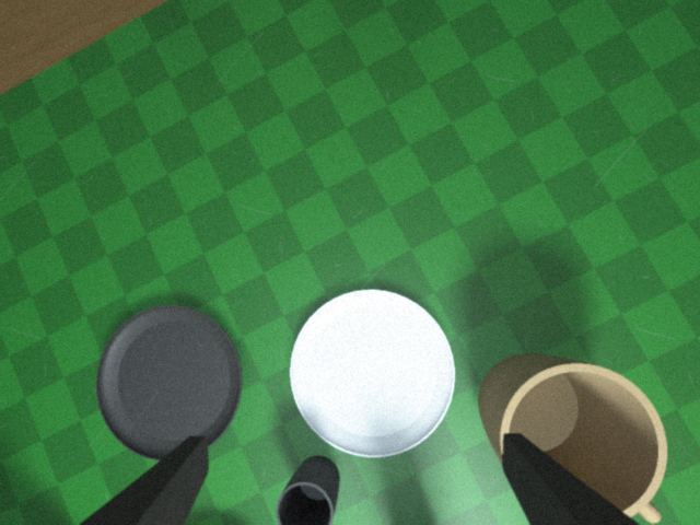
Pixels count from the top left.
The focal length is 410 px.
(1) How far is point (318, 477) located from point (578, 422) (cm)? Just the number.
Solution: 21.1
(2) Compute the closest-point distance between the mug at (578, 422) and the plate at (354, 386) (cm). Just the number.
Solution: 2.2
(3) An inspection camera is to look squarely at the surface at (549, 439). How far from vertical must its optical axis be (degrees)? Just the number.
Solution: 0
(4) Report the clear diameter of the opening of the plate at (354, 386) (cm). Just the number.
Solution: 13.6
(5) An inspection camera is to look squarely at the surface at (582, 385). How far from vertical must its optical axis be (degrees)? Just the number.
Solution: 84
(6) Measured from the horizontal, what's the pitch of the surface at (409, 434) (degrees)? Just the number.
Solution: 24
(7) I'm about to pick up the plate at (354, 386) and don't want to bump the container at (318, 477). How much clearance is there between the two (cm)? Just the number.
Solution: 1.4
